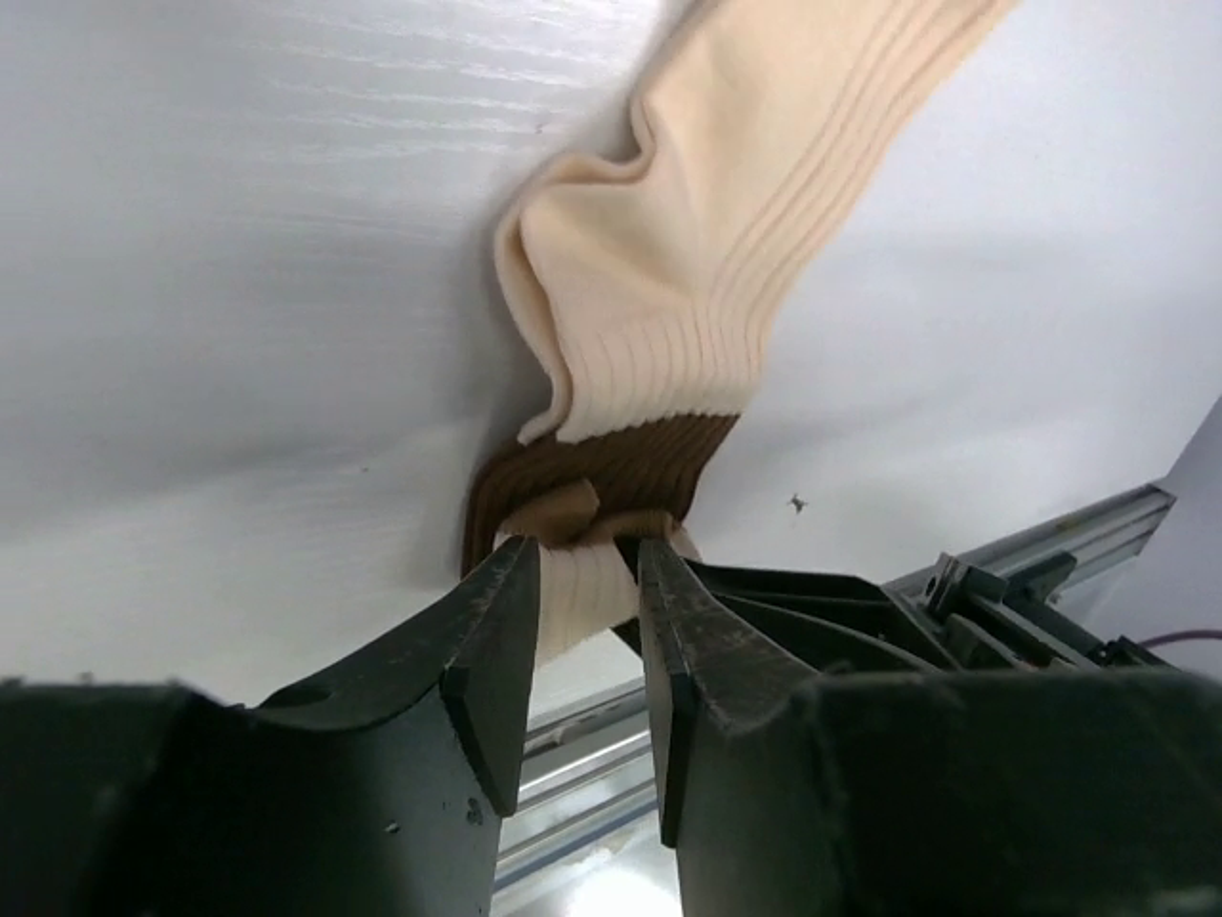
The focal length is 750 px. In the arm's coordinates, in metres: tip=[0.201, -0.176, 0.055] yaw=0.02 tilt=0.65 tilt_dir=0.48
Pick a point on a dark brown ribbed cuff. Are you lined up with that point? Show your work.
Dark brown ribbed cuff: at (646, 467)
Where the gripper would land if lowered straight down: (475, 437)
Gap right in the image: about 0.043 m
Gap up in the image: about -0.018 m
Image right, in the arm's axes = (cos(yaw), sin(yaw)) = (cos(0.02), sin(0.02)) = (1.000, 0.020)
Image up, in the arm's axes = (-sin(yaw), cos(yaw)) = (-0.020, 1.000)
Move = gap right * image right + gap up * image up = 0.043 * (1.000, 0.020) + (-0.018) * (-0.020, 1.000) = (0.043, -0.017) m
New position = tip + move = (0.201, -0.176) + (0.043, -0.017) = (0.244, -0.193) m
Distance to move = sqrt(0.043^2 + (-0.017)^2) = 0.046 m
Lined up (within 0.02 m)? 0.046 >= 0.02, so no
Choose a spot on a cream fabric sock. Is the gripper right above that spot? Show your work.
Cream fabric sock: at (646, 268)
Where the gripper would land if lowered straight down: (475, 437)
Gap right in the image: about 0.042 m
Gap up in the image: about 0.038 m
Image right, in the arm's axes = (cos(yaw), sin(yaw)) = (cos(0.02), sin(0.02)) = (1.000, 0.020)
Image up, in the arm's axes = (-sin(yaw), cos(yaw)) = (-0.020, 1.000)
Move = gap right * image right + gap up * image up = 0.042 * (1.000, 0.020) + 0.038 * (-0.020, 1.000) = (0.041, 0.039) m
New position = tip + move = (0.201, -0.176) + (0.041, 0.039) = (0.242, -0.137) m
Distance to move = sqrt(0.041^2 + 0.039^2) = 0.057 m
Lined up (within 0.02 m)? 0.057 >= 0.02, so no
